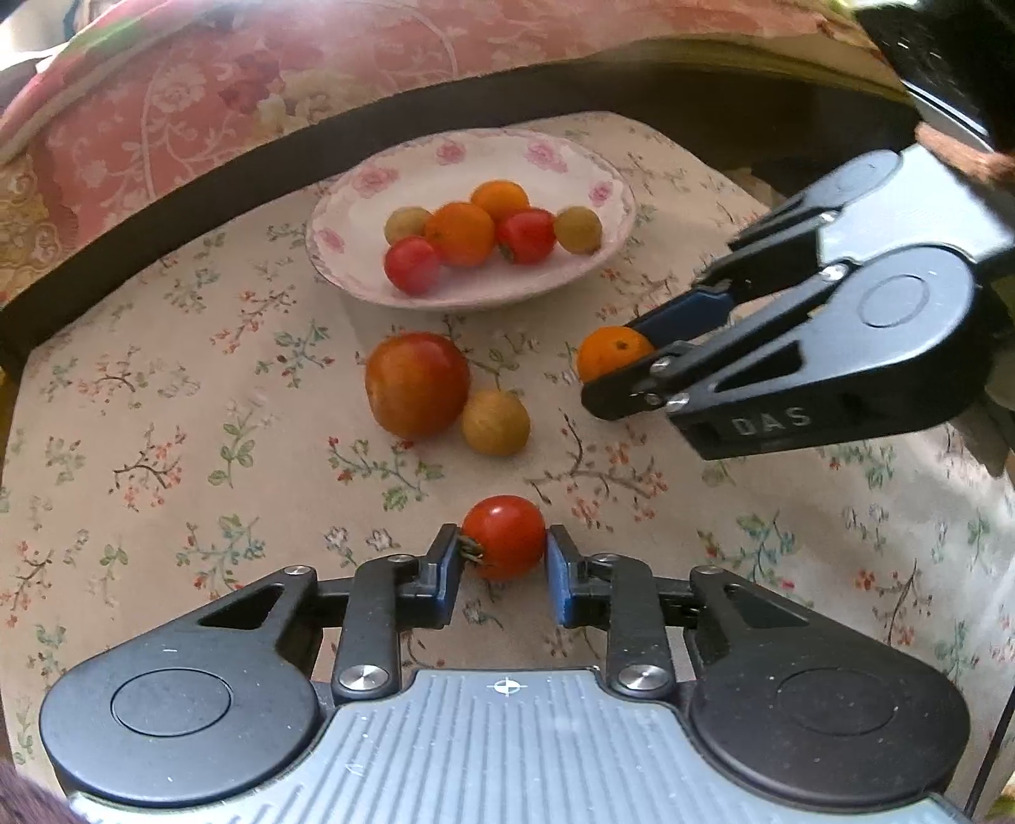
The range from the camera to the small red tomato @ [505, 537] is 14.5 cm.
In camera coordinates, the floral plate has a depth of 26.7 cm.
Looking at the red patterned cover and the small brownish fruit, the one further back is the red patterned cover.
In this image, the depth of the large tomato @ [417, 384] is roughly 17.5 cm.
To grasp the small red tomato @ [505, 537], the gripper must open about 2.3 cm.
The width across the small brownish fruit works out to 2.8 cm.
